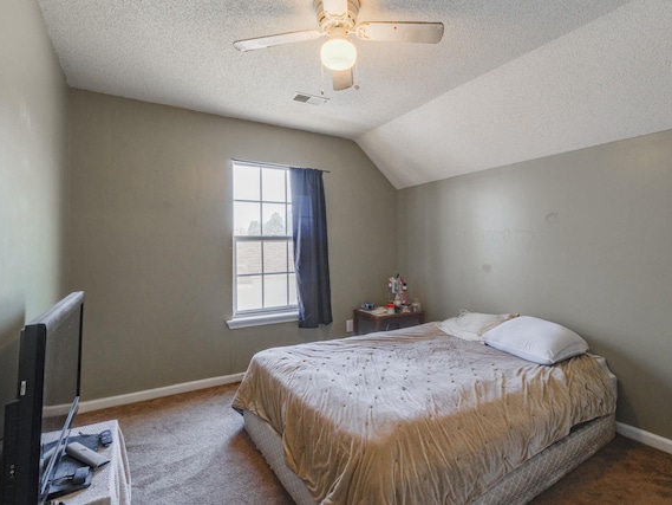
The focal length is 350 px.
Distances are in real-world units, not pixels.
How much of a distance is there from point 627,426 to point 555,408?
108cm

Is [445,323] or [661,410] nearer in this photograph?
[661,410]

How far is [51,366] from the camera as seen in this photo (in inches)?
46.4

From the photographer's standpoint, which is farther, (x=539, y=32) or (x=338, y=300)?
(x=338, y=300)

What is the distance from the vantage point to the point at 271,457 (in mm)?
2077

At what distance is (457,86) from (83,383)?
3.90m

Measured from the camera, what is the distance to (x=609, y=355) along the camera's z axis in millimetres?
2476

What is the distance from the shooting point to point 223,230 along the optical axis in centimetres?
348

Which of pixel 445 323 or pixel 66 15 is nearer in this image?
pixel 66 15

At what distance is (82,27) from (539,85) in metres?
3.00

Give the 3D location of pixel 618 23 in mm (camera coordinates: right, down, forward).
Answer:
(1573, -1274, 1847)

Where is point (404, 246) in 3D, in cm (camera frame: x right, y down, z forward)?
(90, -8, 443)

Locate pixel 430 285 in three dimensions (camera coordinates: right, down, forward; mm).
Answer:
(1134, 395, 4063)

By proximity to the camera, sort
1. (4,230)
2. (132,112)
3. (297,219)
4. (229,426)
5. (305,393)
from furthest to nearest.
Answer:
1. (297,219)
2. (132,112)
3. (229,426)
4. (305,393)
5. (4,230)

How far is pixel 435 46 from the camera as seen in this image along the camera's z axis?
221 cm

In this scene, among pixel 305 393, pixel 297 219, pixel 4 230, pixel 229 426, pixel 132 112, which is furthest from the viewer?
pixel 297 219

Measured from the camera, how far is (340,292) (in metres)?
4.11

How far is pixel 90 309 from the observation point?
9.73ft

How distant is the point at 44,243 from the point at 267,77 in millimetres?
1847

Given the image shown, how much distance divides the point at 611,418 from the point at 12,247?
3.50 metres

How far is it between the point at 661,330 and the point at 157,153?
4.18 metres

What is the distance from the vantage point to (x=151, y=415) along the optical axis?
283 cm

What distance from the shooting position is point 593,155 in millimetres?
2567
